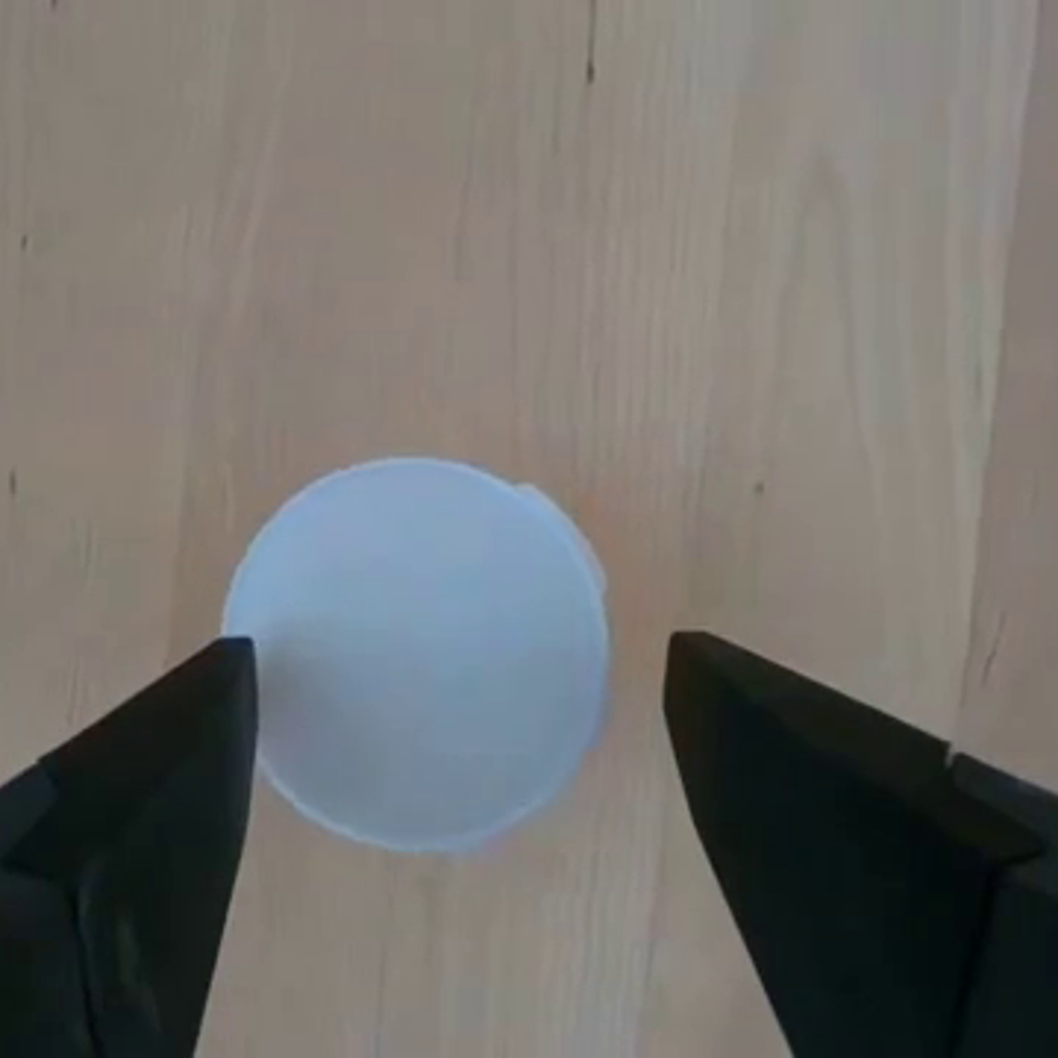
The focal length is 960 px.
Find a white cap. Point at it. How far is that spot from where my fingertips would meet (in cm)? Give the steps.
Where the fingertips would meet: pixel (480, 689), depth ≈ 10.9 cm
White cap: pixel (418, 586), depth ≈ 10.7 cm
Forward = object depth − fingertip depth = 10.7 − 10.9 = -0.2 cm
Right of the fingertips ≈ -0.7 cm
Down from the fingertips ≈ -1.2 cm
Total distance = √(forward² + right² + down²) = √((-0.2)² + (-0.7)² + (-1.2)²) = 1.4 cm
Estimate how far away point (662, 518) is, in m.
0.17
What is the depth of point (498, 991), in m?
0.17
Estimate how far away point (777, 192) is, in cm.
16.3
